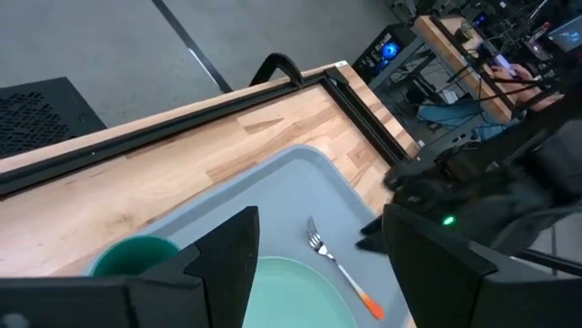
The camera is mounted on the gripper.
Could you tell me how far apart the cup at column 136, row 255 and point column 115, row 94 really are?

about 5 ft

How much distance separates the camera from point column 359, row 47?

about 11 ft

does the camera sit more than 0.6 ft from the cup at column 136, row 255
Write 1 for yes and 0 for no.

1

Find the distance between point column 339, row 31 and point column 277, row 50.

about 4 ft

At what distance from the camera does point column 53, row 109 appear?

about 2 ft

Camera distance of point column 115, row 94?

about 5 ft

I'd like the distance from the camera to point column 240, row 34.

about 7 ft

